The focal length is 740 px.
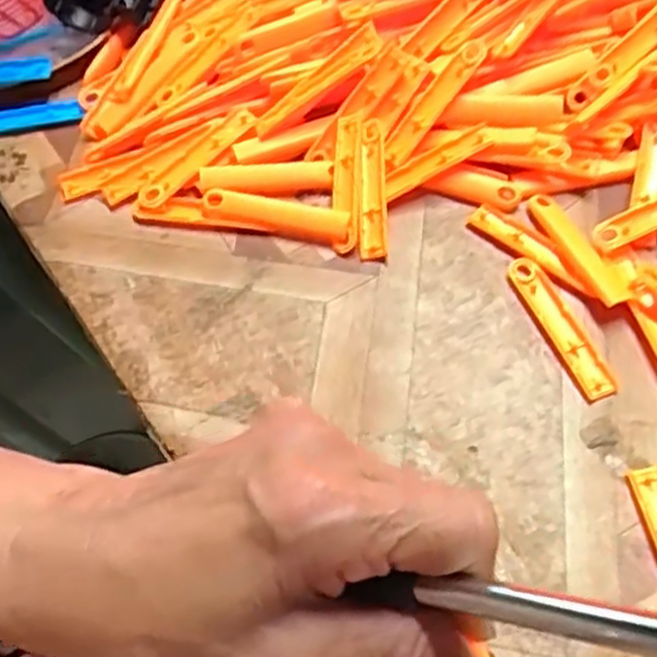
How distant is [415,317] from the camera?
341mm

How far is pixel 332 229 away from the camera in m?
0.37

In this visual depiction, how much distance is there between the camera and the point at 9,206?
40.9 centimetres

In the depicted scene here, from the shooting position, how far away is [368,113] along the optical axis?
0.39 metres

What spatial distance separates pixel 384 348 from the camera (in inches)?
13.12

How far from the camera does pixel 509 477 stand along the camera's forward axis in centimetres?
29.5

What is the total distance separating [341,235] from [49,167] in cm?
17.2

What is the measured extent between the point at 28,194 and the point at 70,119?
2.11 inches

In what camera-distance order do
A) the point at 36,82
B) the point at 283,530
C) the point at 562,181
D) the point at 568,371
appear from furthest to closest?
the point at 36,82, the point at 562,181, the point at 568,371, the point at 283,530

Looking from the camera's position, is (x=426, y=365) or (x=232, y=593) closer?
(x=232, y=593)

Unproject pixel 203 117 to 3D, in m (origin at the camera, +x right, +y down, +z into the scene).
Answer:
(-0.067, -0.112, 0.404)

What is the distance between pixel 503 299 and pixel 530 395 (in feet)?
0.17

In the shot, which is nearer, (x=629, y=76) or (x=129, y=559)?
(x=129, y=559)

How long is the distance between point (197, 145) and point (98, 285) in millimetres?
93

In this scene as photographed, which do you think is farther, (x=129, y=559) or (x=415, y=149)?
(x=415, y=149)

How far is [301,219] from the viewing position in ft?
1.23

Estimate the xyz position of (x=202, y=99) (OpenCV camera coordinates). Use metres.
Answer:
(-0.068, -0.123, 0.408)

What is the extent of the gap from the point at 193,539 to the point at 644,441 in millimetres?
197

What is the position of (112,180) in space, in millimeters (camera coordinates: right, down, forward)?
(-114, -77, 398)

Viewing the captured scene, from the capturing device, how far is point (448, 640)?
0.20 meters

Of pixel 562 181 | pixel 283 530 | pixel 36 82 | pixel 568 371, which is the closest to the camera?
pixel 283 530

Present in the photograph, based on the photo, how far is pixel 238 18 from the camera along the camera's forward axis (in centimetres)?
41.8

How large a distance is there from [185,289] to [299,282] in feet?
0.18
